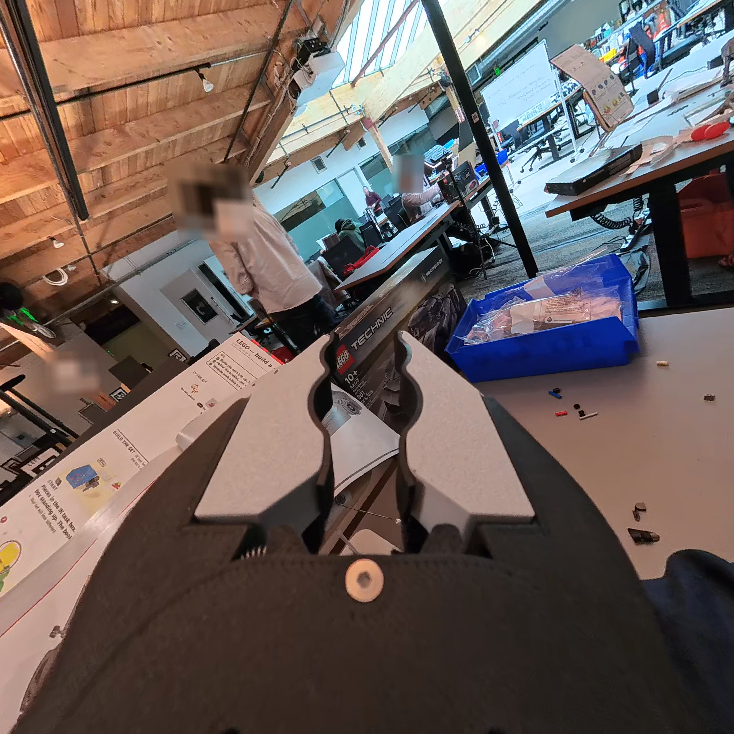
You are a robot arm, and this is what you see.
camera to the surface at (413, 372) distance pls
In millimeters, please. 105
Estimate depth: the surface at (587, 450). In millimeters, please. 415
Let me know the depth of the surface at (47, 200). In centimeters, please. 397.3
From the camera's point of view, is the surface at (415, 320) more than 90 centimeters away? No
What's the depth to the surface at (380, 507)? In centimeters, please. 53.8
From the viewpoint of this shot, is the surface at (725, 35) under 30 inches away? No
